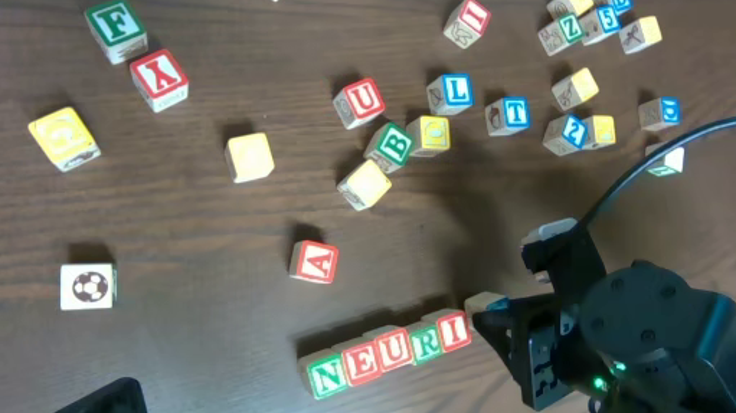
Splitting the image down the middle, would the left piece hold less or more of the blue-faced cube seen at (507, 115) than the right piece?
less
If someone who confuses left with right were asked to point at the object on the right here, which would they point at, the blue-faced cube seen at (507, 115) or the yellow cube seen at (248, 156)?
the yellow cube
